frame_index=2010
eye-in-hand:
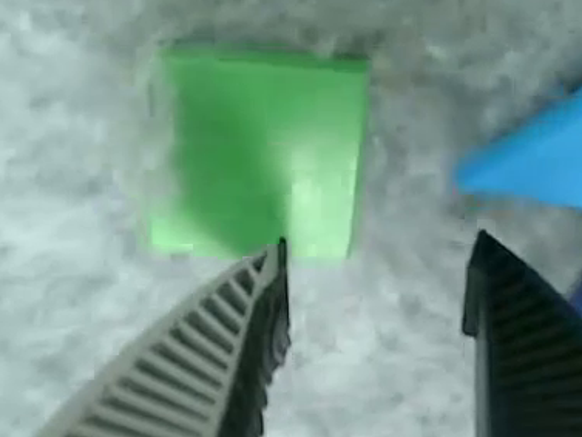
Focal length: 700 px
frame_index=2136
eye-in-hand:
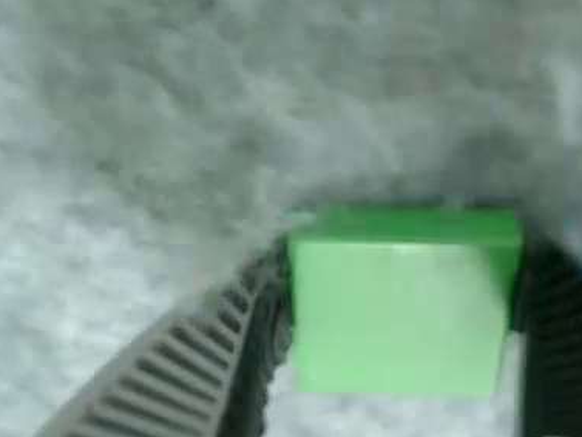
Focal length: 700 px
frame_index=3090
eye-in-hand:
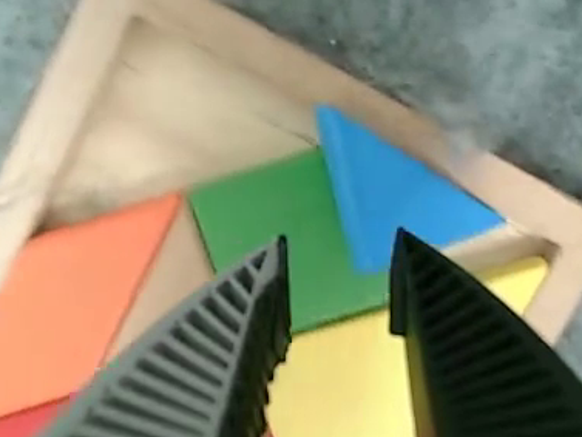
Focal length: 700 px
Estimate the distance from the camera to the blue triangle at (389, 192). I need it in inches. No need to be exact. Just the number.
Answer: 6
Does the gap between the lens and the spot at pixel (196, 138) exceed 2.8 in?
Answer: yes
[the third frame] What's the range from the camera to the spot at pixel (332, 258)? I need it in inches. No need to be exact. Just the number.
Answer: 6
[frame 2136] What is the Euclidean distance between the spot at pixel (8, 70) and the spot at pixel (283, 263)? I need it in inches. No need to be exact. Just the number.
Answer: 2
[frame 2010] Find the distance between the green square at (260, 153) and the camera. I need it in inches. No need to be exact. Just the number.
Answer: 4
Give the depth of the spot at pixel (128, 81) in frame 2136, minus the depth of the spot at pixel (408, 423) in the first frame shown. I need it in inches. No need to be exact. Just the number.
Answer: -2
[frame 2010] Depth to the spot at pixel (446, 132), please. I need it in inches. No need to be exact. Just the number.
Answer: 4
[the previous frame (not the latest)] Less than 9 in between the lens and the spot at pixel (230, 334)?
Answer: yes
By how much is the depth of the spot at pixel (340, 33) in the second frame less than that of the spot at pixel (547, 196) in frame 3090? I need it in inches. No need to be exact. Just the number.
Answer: 2
